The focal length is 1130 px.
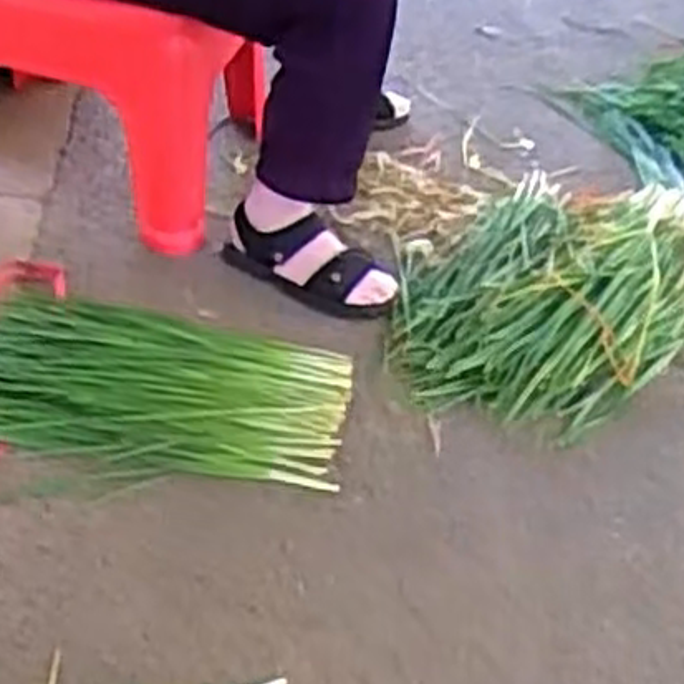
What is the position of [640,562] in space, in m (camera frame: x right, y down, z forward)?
(0.285, 0.210, 1.129)

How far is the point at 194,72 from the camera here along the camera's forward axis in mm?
1354

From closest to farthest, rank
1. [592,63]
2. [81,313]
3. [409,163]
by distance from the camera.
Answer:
[81,313] → [409,163] → [592,63]

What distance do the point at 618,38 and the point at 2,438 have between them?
1479 millimetres

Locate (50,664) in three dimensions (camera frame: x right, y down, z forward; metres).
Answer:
(-0.244, 0.270, 0.947)

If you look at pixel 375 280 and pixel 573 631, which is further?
pixel 375 280

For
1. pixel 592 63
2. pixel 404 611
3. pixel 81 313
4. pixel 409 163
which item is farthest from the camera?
pixel 592 63

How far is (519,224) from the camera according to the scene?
1.488m

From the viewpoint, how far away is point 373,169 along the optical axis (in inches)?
64.20

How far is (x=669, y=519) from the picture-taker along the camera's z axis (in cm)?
118.1

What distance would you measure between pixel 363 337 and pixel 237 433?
9.55 inches

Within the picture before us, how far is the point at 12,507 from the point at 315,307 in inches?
17.44

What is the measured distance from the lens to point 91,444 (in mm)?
1150

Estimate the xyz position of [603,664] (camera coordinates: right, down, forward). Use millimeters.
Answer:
(227, 281, 1031)

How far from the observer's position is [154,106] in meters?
1.387

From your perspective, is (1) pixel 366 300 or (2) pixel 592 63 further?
(2) pixel 592 63

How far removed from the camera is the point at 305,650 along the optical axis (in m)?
1.002

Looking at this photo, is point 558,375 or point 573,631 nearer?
point 573,631

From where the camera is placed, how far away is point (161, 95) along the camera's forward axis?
138.0cm

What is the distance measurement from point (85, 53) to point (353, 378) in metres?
0.503

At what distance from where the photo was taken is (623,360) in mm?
1326

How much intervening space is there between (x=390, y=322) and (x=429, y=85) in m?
0.710

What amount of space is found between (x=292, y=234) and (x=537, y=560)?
19.69 inches
